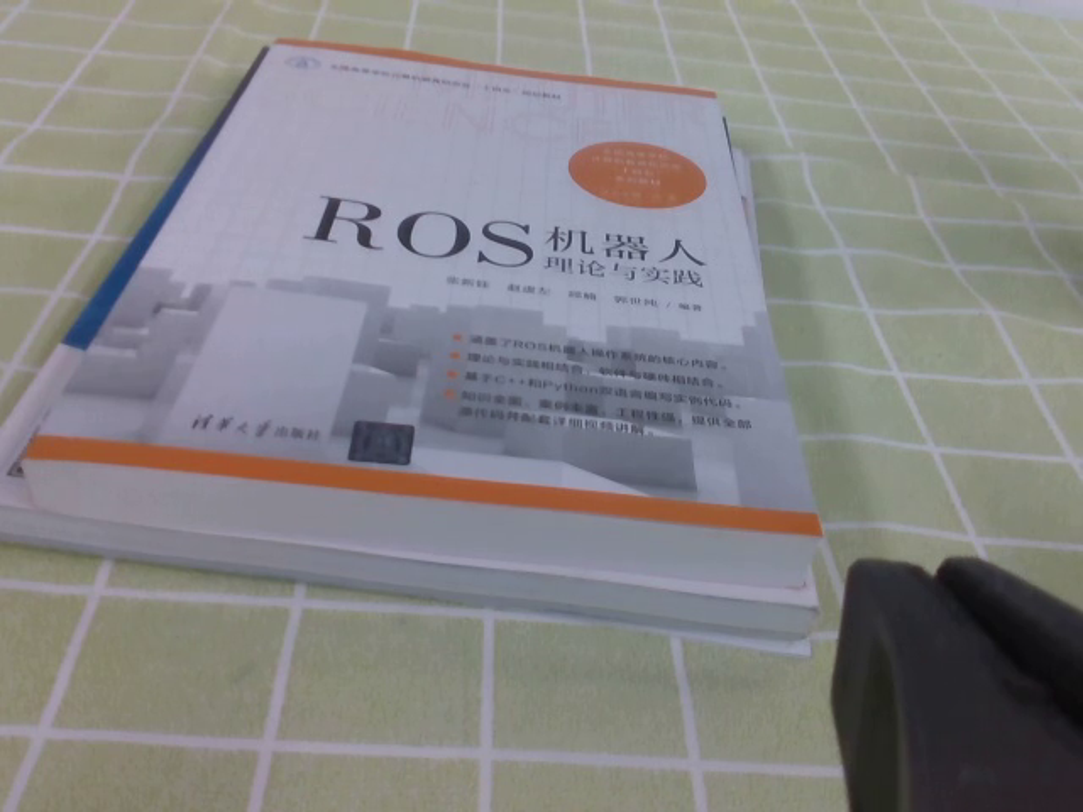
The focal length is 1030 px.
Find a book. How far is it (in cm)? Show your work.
Position in the image: (457, 339)
Edge pixels: (103, 282), (783, 373)
Size in pixels = √((783 − 103)² + (373 − 282)²) = 686 px
Physical size ≈ 21.3 cm
Distance = focal length × physical size ÷ size in pixels = 1030 × 21.3 ÷ 686 = 32.0 cm
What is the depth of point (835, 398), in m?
0.347
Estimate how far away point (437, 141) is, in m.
0.400
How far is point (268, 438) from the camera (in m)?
0.270
